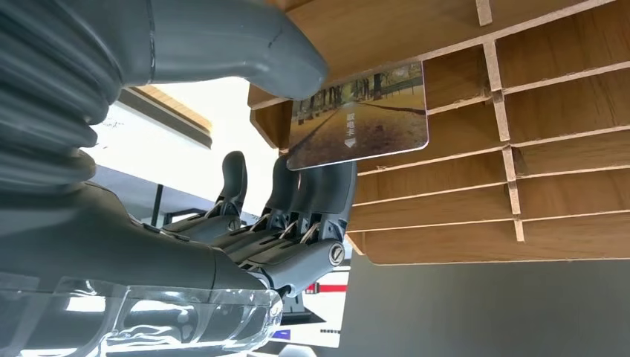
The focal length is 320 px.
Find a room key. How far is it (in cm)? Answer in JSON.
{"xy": [359, 114], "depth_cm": 12.6}
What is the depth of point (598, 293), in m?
0.253
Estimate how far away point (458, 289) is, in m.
0.303
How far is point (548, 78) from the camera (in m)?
0.114
